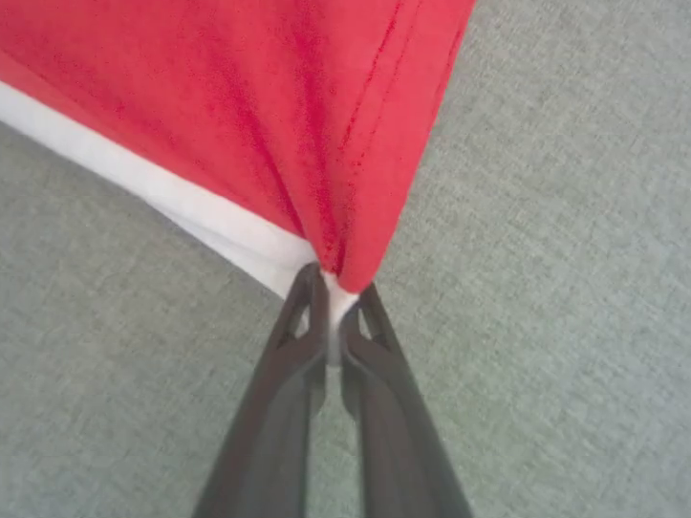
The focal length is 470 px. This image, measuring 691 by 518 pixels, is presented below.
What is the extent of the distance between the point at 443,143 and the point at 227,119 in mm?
59

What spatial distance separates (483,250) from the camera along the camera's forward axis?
13.0cm

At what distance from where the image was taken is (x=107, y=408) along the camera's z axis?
0.114 metres

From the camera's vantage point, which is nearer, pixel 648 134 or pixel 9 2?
pixel 9 2

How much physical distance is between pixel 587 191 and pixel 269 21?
100mm

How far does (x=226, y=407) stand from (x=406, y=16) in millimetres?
111

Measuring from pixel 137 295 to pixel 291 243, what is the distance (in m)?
0.041

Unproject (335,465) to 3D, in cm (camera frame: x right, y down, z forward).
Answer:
(-0.3, 5.1, 11.9)

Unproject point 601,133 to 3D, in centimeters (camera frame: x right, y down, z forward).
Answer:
(7.5, -3.7, 14.0)

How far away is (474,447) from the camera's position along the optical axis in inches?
4.94

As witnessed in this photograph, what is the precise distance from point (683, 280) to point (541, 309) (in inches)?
1.80

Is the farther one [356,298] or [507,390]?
[507,390]

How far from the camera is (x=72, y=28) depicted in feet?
0.359

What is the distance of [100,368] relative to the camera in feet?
0.374

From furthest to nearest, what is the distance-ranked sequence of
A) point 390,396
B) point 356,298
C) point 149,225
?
point 149,225 > point 356,298 > point 390,396

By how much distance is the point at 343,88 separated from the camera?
11.5cm

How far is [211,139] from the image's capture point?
0.370 feet

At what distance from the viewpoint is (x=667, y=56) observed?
14.9 centimetres

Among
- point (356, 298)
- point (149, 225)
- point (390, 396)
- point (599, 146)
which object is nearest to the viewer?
point (390, 396)

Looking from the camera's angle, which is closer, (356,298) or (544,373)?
(356,298)

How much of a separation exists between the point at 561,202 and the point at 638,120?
0.038 metres

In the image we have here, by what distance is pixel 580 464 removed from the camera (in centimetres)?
13.0

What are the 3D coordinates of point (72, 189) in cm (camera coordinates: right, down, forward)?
(-7.0, -1.8, 11.5)
